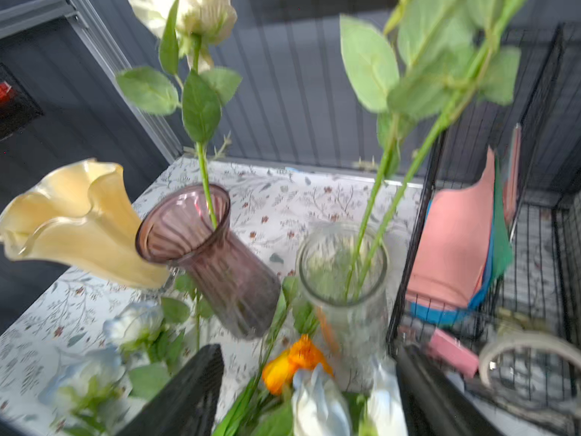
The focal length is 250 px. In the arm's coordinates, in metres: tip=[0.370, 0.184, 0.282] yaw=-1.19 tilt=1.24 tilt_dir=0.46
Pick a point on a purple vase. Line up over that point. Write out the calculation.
Purple vase: at (178, 239)
Spot straight below the gripper: (355, 430)
Gap right in the picture ≈ -0.169 m
Gap up in the picture ≈ 0.143 m
Picture right, in the arm's axes = (cos(yaw), sin(yaw)) = (cos(-1.19), sin(-1.19)) = (0.372, -0.928)
Picture up, in the arm's axes = (-sin(yaw), cos(yaw)) = (0.928, 0.372)
Move = gap right × picture right + gap up × picture up = -0.169 × (0.372, -0.928) + 0.143 × (0.928, 0.372) = (0.070, 0.210) m
Target = tip + move = (0.370, 0.184) + (0.070, 0.210) = (0.440, 0.394) m
Length of the move = √(0.070² + 0.210²) = 0.221 m
Lined up before the move (within 0.02 m)? 0.221 ≥ 0.02, so no
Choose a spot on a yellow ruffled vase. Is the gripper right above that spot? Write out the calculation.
Yellow ruffled vase: at (73, 221)
Spot straight below the gripper: (355, 430)
Gap right in the picture ≈ -0.277 m
Gap up in the picture ≈ 0.153 m
Picture right, in the arm's axes = (cos(yaw), sin(yaw)) = (cos(-1.19), sin(-1.19)) = (0.372, -0.928)
Picture up, in the arm's axes = (-sin(yaw), cos(yaw)) = (0.928, 0.372)
Move = gap right × picture right + gap up × picture up = -0.277 × (0.372, -0.928) + 0.153 × (0.928, 0.372) = (0.039, 0.314) m
Target = tip + move = (0.370, 0.184) + (0.039, 0.314) = (0.409, 0.498) m
Length of the move = √(0.039² + 0.314²) = 0.316 m
Lined up (within 0.02 m)? 0.316 ≥ 0.02, so no
